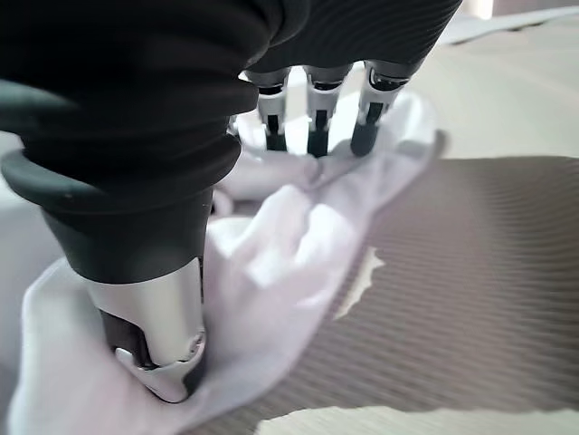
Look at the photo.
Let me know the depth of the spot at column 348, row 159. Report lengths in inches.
7.7
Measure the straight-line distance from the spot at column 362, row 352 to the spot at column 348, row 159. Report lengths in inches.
5.0
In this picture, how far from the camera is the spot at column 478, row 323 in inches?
4.8
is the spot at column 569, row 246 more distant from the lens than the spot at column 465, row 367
yes
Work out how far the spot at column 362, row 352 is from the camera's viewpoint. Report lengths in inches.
4.7
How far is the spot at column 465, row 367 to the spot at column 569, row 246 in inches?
3.4
